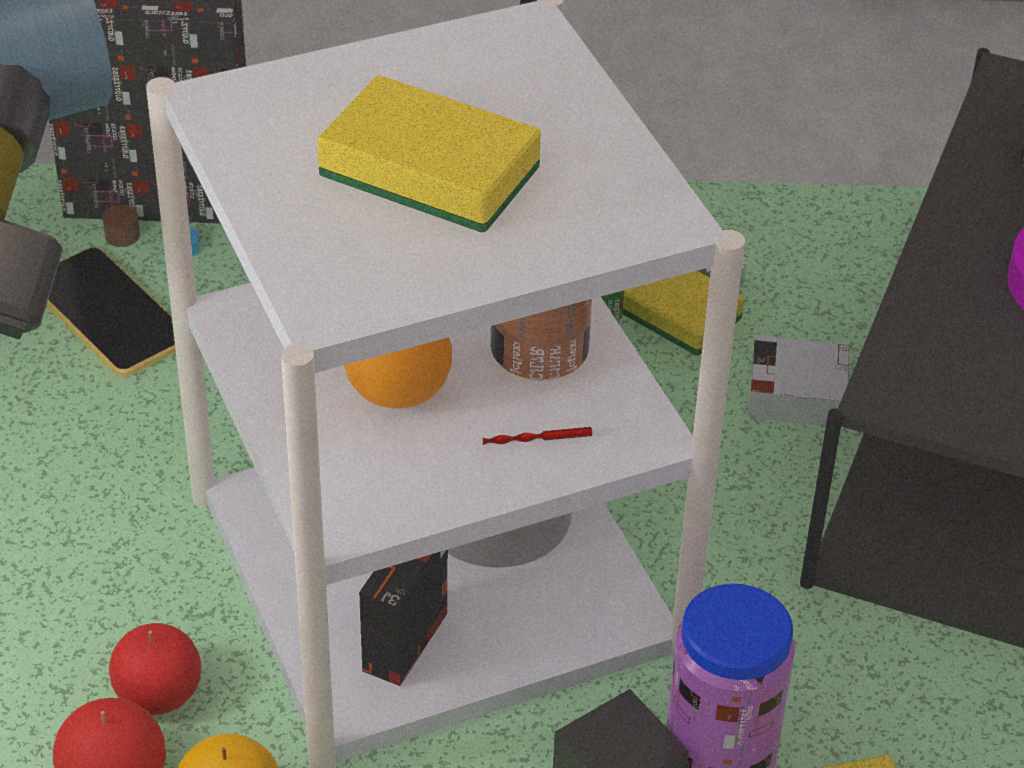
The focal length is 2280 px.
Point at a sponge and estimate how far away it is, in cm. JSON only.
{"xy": [429, 153], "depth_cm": 134.3}
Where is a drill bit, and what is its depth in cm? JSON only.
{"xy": [542, 435], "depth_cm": 146.6}
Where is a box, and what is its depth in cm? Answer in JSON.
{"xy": [402, 614], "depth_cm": 150.6}
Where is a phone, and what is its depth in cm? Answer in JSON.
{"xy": [111, 312], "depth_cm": 182.9}
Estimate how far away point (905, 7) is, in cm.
329.7
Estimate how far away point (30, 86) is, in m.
1.400
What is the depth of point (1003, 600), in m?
1.628
